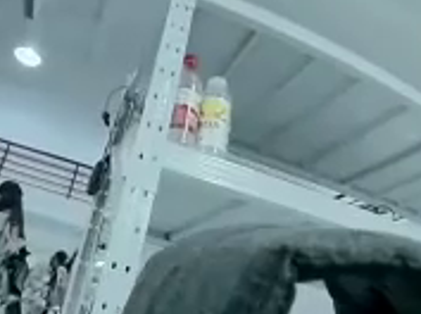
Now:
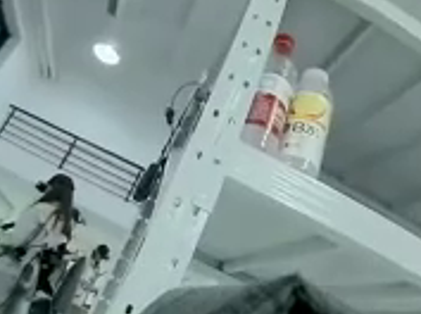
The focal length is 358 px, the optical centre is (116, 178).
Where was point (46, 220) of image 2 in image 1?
[1, 227]
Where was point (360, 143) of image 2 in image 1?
[265, 119]
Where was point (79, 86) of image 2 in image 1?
[3, 91]
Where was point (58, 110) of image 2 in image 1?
out of view
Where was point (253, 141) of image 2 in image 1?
[177, 140]
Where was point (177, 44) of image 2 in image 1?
[95, 39]
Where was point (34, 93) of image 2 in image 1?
out of view
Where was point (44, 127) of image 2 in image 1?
out of view
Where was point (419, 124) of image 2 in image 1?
[310, 100]
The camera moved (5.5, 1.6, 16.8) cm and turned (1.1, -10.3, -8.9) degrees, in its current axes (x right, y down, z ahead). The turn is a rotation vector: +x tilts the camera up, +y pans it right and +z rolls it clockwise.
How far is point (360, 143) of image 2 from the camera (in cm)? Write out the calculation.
Same point in image 1: (265, 119)
Lens distortion: too large to triangulate
Depth by eye ~ 86.3 cm
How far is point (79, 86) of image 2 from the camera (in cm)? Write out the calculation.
Same point in image 1: (3, 91)
Lens distortion: too large to triangulate
Depth by eye ~ 677.1 cm
